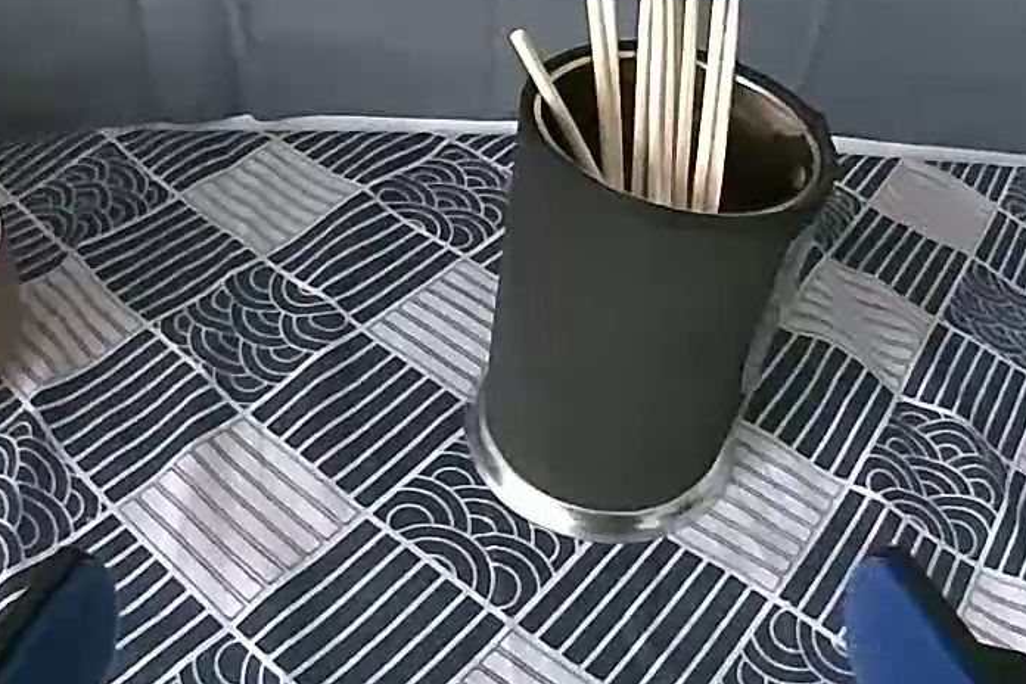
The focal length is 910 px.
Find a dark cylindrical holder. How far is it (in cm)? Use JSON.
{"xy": [630, 308], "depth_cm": 28.2}
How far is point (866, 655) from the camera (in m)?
0.102
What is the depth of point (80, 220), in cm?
47.6
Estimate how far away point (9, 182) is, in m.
0.499
